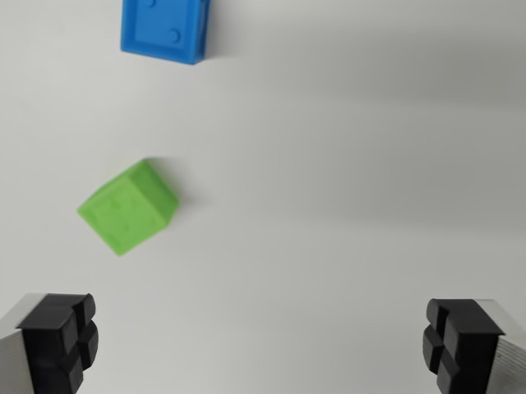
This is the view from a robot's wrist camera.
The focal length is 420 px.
Before the grasp: does the green cube at pixel (136, 204) fit within a 13 centimetres grip aperture? (Y/N)
Answer:
Y
Camera-to-blue cube at pixel (163, 29) range in centimetres?
Answer:
29.9 centimetres
